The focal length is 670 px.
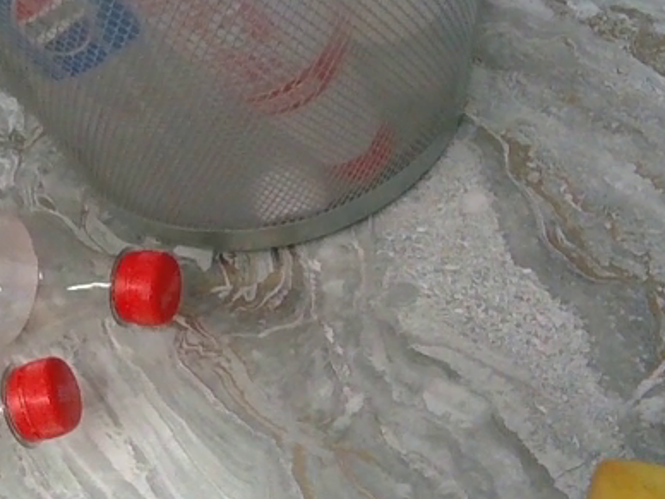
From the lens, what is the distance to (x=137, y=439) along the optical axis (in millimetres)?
263

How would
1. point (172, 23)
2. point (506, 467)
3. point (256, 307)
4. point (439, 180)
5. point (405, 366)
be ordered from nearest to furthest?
point (172, 23) → point (506, 467) → point (405, 366) → point (256, 307) → point (439, 180)

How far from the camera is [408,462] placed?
248mm

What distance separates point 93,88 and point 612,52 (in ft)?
0.828

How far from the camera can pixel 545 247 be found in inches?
11.37

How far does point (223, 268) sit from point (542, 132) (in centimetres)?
15.9

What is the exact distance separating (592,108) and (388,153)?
0.363ft

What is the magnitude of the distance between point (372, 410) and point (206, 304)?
87 millimetres

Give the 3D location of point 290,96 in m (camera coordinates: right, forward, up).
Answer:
(-0.015, 0.226, 0.051)

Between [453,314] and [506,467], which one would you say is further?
[453,314]

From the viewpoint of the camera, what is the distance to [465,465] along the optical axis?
245 mm

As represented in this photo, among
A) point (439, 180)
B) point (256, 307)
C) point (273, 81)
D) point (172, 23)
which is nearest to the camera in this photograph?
point (172, 23)

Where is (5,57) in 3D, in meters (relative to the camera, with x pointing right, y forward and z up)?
(-0.112, 0.217, 0.066)

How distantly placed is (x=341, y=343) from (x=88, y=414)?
110 mm

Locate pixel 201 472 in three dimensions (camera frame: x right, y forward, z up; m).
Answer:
(-0.051, 0.254, -0.086)

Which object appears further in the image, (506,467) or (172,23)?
(506,467)

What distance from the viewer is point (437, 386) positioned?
10.33 inches

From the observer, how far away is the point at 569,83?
335mm

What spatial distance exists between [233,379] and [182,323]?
3.7 cm

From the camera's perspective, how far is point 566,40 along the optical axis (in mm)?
350

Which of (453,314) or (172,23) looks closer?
(172,23)

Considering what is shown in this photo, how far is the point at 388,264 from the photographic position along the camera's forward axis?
293 mm

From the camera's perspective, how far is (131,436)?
0.868ft
